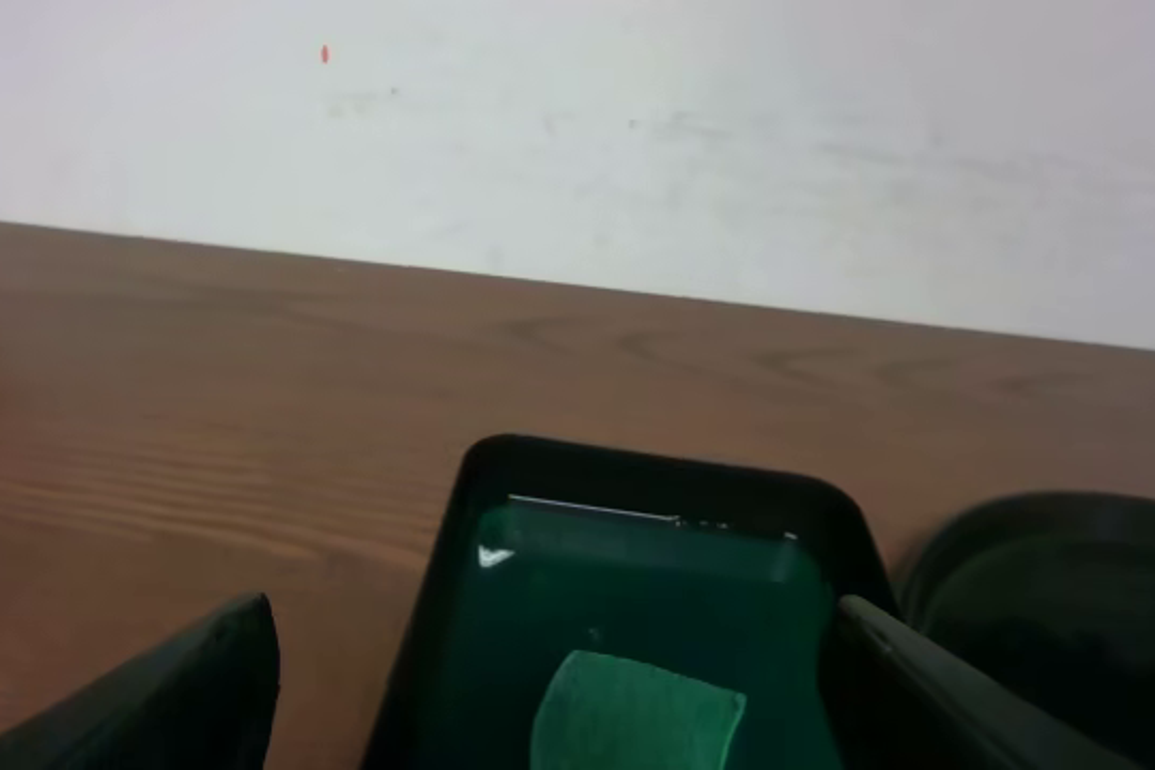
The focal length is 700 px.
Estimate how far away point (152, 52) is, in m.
0.540
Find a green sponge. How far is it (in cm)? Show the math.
Location: (627, 715)
Endpoints: (537, 710), (741, 710)
Size in pixels = 741 - 537 = 204 px
Actual size ~ 7.1 cm
Depth = focal length * actual size / size in pixels = 700 * 7.1 / 204 = 24.4 cm
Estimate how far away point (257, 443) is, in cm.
38.5
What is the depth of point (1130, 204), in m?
0.561
